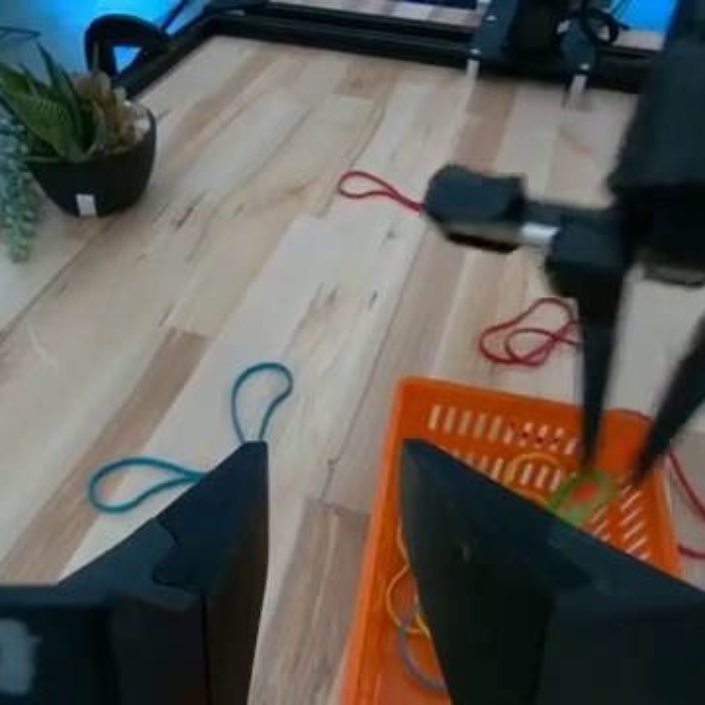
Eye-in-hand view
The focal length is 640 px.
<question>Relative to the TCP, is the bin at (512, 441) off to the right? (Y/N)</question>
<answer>Y</answer>
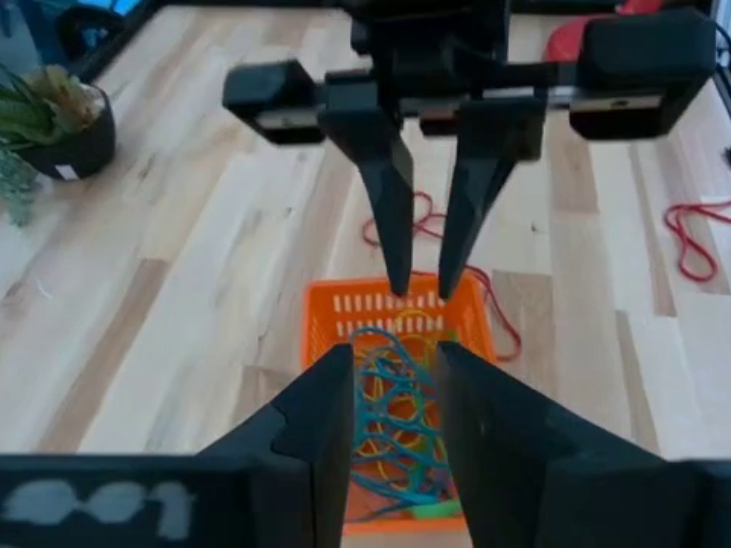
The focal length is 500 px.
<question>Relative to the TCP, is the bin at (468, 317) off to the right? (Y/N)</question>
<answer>Y</answer>
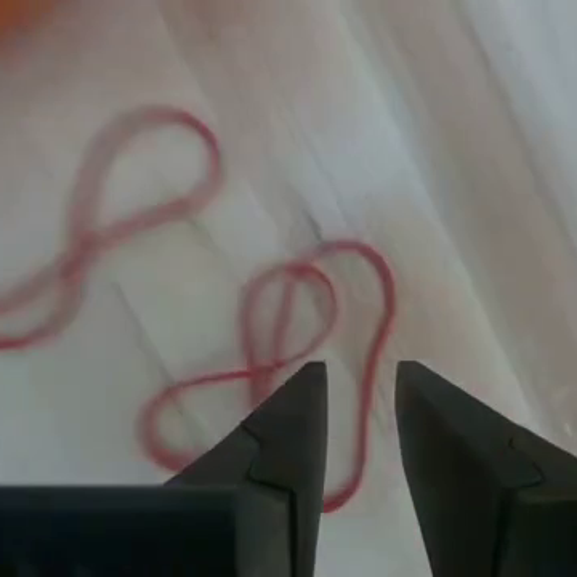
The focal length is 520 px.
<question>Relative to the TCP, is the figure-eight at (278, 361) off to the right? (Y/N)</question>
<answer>N</answer>
